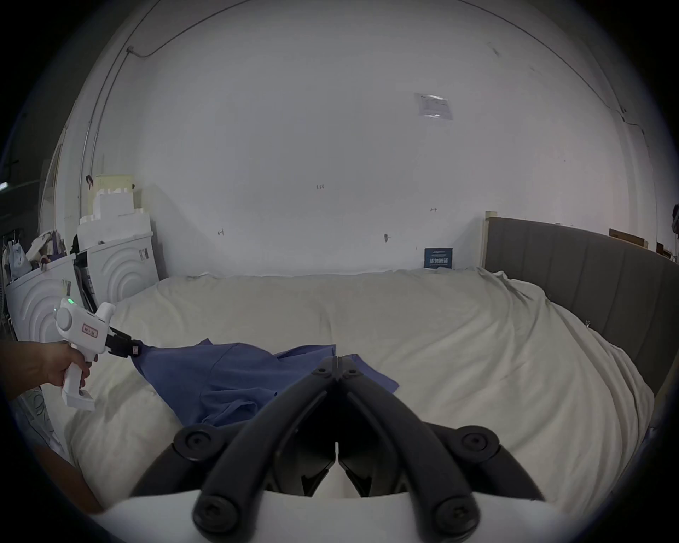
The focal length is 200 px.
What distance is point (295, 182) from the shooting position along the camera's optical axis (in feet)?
3.233

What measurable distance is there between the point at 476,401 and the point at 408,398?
0.126 meters

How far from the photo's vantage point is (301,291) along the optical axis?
2.566 ft

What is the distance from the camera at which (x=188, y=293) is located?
76.3 cm

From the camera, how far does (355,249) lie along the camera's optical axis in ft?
3.495

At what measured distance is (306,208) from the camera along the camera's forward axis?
3.353 ft

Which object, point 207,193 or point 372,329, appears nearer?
point 372,329

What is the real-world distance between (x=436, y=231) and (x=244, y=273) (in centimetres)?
113.9

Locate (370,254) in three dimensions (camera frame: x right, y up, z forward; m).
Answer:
(0.163, 0.092, 1.068)

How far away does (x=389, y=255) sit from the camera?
1063 millimetres

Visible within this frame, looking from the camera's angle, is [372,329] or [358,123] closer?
[372,329]

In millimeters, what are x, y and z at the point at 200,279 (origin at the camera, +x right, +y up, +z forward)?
(-785, -41, 959)

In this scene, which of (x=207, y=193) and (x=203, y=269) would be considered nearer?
(x=207, y=193)

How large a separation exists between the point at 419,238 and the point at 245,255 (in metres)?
1.000

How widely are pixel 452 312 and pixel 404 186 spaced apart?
71.1 centimetres

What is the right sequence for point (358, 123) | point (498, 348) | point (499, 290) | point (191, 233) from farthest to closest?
point (191, 233)
point (358, 123)
point (499, 290)
point (498, 348)

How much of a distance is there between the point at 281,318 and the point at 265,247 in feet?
2.088

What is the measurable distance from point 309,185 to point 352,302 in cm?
67.6

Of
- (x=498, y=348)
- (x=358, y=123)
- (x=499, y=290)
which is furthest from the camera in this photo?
(x=358, y=123)

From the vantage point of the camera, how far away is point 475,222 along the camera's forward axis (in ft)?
3.191

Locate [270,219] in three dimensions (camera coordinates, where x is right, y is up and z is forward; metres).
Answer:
(-0.381, 0.290, 1.045)

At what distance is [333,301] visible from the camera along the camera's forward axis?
26.73 inches

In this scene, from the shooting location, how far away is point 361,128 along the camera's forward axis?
0.887 meters
